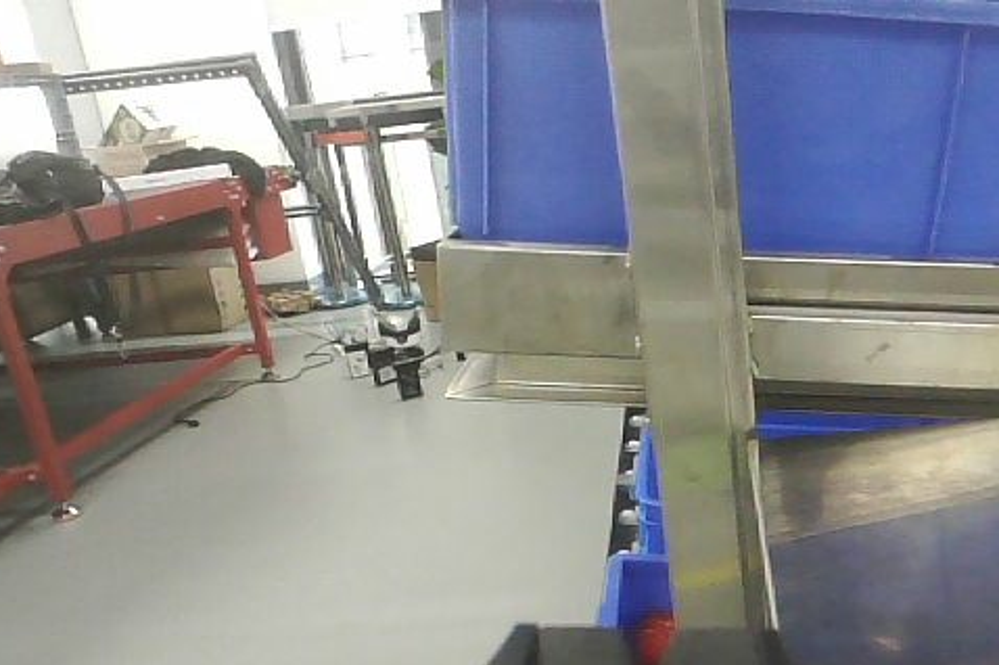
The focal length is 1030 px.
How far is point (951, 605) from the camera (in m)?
0.419
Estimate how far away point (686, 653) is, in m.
0.105
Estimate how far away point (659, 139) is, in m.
0.557
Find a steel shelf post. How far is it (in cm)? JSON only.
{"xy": [688, 316], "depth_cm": 59.2}
